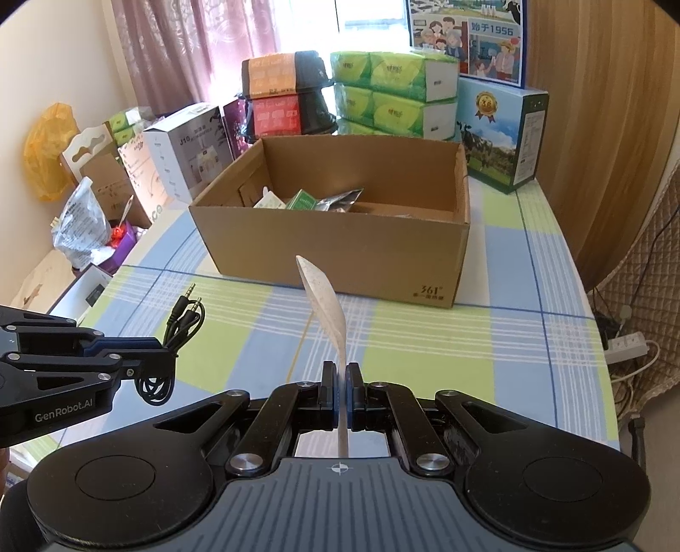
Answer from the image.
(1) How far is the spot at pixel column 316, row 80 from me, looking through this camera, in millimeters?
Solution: 514 mm
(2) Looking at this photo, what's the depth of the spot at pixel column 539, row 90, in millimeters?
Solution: 420 mm
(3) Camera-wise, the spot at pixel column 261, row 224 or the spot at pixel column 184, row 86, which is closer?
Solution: the spot at pixel column 261, row 224
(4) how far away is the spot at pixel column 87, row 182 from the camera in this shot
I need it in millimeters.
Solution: 871 mm
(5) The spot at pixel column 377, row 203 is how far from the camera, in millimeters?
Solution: 535 mm
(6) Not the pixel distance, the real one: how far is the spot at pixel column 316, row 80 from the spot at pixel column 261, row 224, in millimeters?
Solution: 373 mm
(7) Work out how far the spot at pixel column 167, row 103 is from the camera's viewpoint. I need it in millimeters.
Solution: 1443 mm
